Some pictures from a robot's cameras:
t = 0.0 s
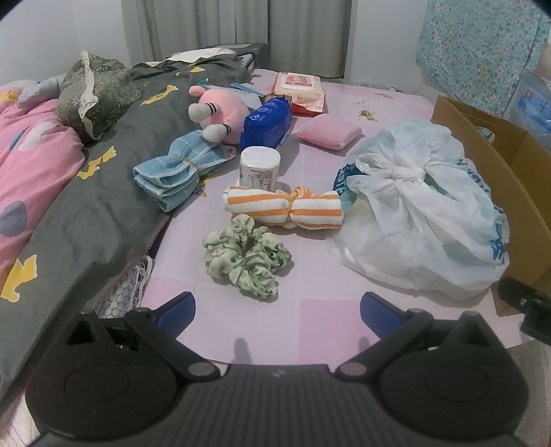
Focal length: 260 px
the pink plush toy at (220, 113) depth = 32 cm
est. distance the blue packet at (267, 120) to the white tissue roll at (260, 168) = 8 cm
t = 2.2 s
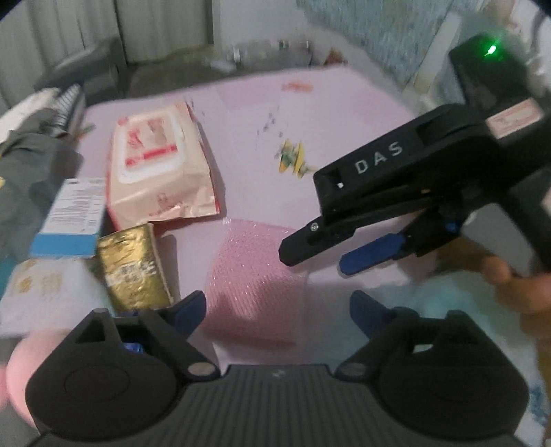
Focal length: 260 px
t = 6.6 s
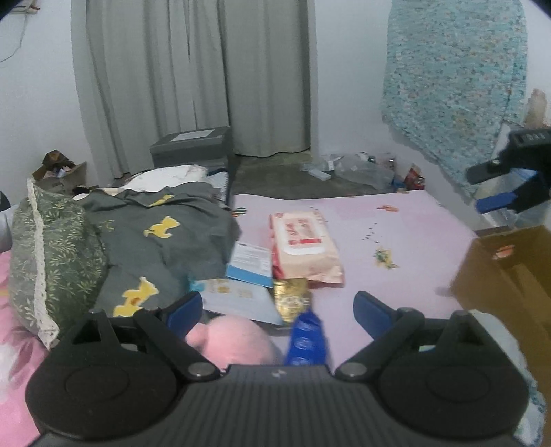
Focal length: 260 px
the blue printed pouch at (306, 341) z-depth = 25 cm
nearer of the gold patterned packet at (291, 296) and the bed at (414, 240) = the gold patterned packet
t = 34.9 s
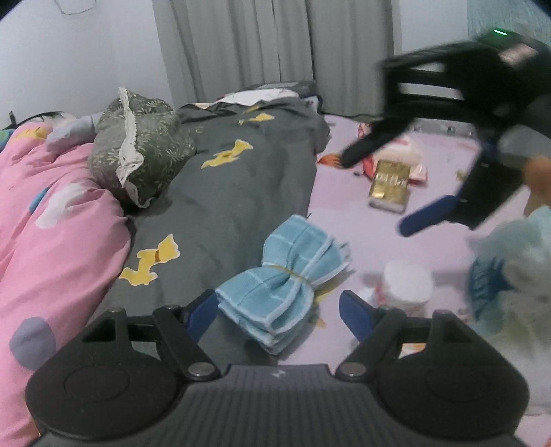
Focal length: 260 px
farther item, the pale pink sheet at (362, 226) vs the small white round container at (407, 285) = the pale pink sheet
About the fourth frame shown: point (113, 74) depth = 192 cm
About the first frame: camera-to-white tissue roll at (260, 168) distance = 27 cm
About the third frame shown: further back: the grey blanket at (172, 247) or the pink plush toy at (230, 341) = the grey blanket
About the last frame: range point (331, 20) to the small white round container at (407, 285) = 230 cm
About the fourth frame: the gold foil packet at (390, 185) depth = 34 cm
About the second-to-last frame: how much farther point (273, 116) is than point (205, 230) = 163 cm
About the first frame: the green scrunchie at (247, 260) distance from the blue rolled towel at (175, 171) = 14 cm
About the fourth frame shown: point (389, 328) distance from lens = 8 cm
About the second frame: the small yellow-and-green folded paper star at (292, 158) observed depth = 29 cm
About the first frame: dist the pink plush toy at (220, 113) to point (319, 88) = 27 cm
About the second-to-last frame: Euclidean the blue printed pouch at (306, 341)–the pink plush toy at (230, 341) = 8 cm
